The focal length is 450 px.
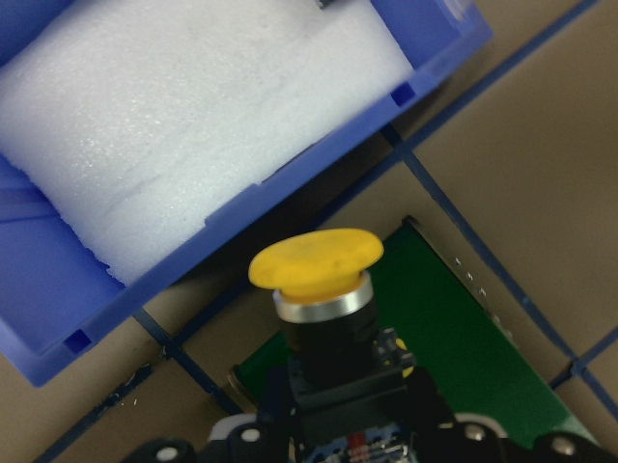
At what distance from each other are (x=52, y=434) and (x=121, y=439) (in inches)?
2.07

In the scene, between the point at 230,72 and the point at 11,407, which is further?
the point at 11,407

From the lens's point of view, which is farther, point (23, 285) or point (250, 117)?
point (250, 117)

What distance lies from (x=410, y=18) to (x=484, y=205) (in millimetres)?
158

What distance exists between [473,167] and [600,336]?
0.613 feet

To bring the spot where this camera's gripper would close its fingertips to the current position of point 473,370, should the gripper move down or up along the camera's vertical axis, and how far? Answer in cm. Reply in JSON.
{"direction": "down", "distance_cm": 3.6}

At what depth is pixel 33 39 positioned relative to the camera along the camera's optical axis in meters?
0.297

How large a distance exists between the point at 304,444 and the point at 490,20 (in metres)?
0.344

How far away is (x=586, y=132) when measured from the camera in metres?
0.365

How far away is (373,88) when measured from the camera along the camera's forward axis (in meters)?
0.315

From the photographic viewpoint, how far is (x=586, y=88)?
0.360 metres

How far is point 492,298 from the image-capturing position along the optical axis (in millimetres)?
373

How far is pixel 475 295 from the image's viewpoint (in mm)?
301

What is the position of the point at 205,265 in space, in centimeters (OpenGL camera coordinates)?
(-8.3, -2.5, -35.0)

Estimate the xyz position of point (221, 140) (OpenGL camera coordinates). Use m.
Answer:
(-0.062, 0.065, -0.311)

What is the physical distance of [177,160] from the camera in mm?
310

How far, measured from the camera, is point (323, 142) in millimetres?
209

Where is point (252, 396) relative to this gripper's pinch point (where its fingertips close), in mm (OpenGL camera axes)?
(-51, -49, -130)

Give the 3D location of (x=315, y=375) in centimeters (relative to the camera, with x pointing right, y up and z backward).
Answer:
(0.1, -4.3, -13.5)

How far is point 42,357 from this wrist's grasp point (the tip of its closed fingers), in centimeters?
13.8

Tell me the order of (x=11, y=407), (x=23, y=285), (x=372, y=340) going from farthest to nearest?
1. (x=11, y=407)
2. (x=23, y=285)
3. (x=372, y=340)

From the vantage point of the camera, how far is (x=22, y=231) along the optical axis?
0.846 ft

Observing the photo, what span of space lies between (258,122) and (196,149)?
4.7 centimetres

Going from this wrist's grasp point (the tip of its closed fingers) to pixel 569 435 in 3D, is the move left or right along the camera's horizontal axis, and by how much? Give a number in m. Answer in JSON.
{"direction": "right", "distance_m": 0.048}

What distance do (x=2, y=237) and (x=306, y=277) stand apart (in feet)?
0.632

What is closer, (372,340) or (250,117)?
(372,340)

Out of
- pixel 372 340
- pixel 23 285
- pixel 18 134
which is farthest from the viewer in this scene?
pixel 18 134
